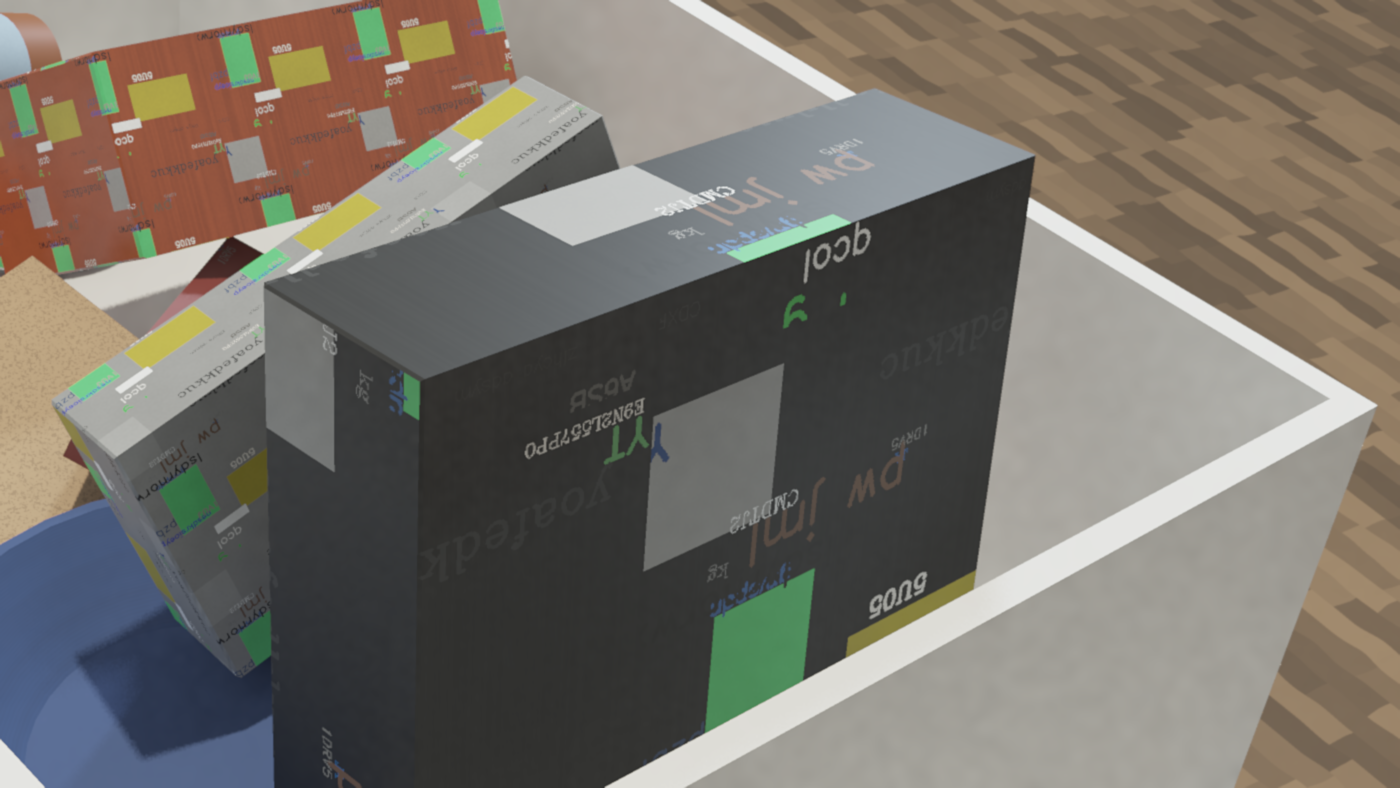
[INFO] the box seen at <232, 126> vs pixel <1215, 274> nearer camera: the box seen at <232, 126>
[INFO] front-most of pixel <1302, 622>, pixel <890, 624>: pixel <890, 624>
[INFO] real distance pixel <1302, 622> to the box seen at <232, 126>: 1.482 m
[INFO] deeper of pixel <814, 531> and pixel <737, 8>: pixel <737, 8>
